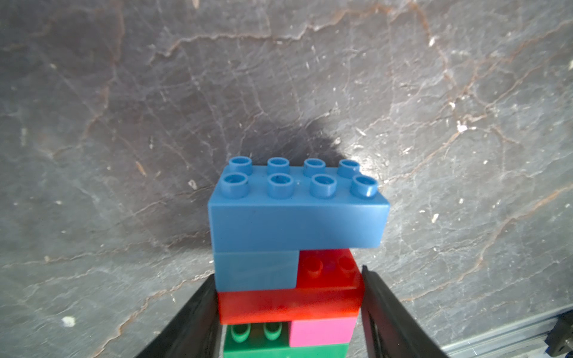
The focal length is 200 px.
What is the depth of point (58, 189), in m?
0.084
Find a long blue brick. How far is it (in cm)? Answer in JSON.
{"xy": [311, 220], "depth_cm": 6.9}
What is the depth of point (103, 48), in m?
0.069
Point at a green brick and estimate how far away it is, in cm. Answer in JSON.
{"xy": [257, 347], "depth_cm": 8.7}
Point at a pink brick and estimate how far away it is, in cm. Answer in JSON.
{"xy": [331, 331], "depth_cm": 9.0}
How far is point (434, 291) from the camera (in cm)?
16.1
